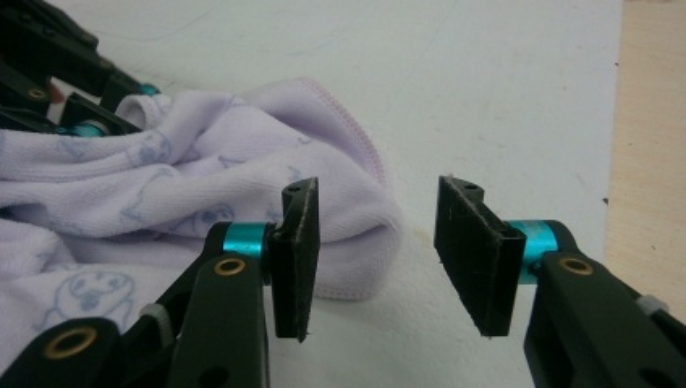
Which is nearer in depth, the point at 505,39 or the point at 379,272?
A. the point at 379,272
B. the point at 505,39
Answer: A
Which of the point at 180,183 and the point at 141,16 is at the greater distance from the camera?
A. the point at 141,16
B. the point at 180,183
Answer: A
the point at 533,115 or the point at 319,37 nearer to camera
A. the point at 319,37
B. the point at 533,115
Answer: B
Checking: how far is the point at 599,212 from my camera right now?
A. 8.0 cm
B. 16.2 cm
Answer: B
